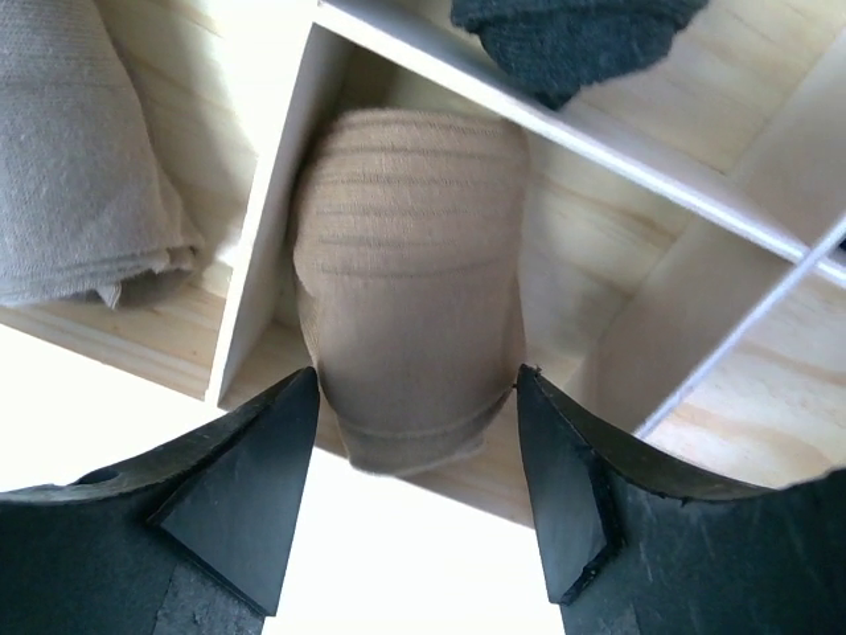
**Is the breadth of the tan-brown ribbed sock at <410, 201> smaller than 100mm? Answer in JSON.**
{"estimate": true}

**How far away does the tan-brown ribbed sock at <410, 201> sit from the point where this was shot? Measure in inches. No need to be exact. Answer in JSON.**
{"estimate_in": 4}

